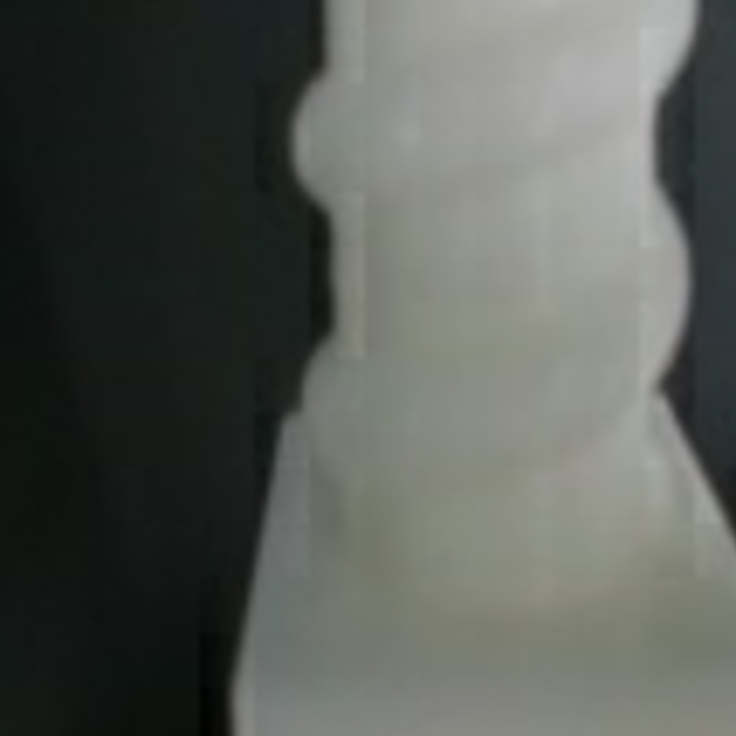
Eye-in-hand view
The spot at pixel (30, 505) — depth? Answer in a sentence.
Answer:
The depth is 0.165 meters.
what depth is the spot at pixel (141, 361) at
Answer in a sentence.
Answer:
The depth is 0.163 meters.
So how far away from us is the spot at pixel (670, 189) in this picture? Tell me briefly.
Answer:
0.160 meters or so.
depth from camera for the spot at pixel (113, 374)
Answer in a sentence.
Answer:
I'd estimate 0.163 meters.
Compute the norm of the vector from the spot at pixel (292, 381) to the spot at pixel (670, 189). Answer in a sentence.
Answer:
It comes to 0.059 meters.
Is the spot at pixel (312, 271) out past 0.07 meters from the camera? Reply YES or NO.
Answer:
YES.
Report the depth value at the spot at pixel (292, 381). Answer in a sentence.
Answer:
Its depth is about 0.163 meters.
